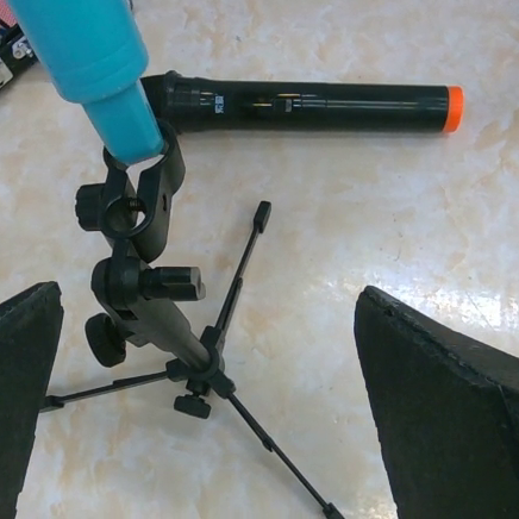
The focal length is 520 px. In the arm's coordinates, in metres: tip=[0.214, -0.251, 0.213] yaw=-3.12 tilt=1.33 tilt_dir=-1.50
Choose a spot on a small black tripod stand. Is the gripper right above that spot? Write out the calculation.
Small black tripod stand: at (139, 289)
Going straight down, the gripper lands at: (271, 400)
Gap right in the picture ≈ -0.023 m
Gap up in the picture ≈ 0.007 m
Picture right, in the arm's axes = (cos(yaw), sin(yaw)) = (cos(-3.12), sin(-3.12)) = (-1.000, -0.022)
Picture up, in the arm's axes = (-sin(yaw), cos(yaw)) = (0.022, -1.000)
Move = gap right * picture right + gap up * picture up = -0.023 * (-1.000, -0.022) + 0.007 * (0.022, -1.000) = (0.023, -0.006) m
Target = tip + move = (0.214, -0.251) + (0.023, -0.006) = (0.237, -0.257) m
Length of the move = sqrt(0.023^2 + (-0.006)^2) = 0.024 m
Lined up (within 0.02 m)? 0.024 >= 0.02, so no
